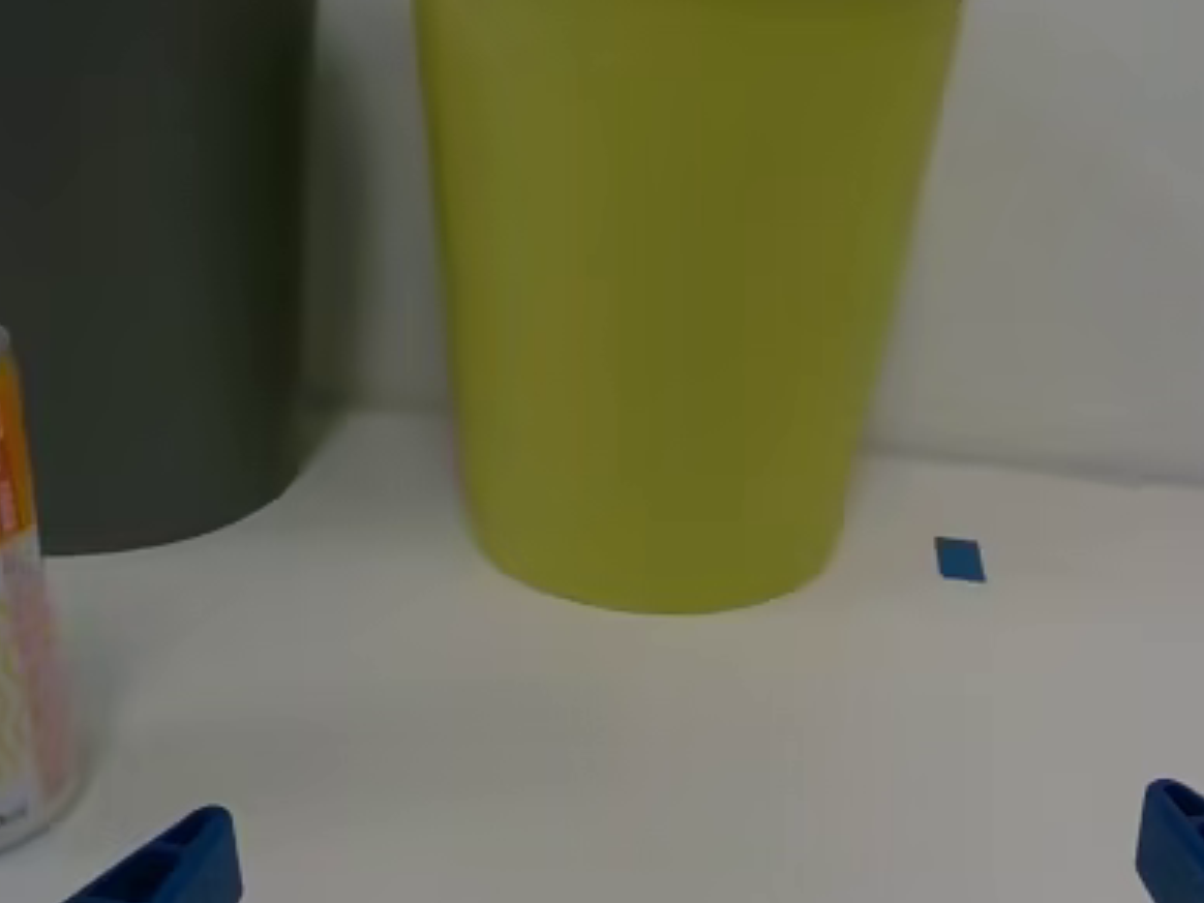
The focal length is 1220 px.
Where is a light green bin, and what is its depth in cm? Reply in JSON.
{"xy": [678, 277], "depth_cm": 39.5}
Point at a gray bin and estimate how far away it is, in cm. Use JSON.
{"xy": [125, 231], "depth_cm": 41.7}
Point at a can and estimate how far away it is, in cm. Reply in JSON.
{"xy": [7, 600], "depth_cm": 29.4}
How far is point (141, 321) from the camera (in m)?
0.43
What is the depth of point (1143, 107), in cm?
53.5
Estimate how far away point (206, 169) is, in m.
0.43
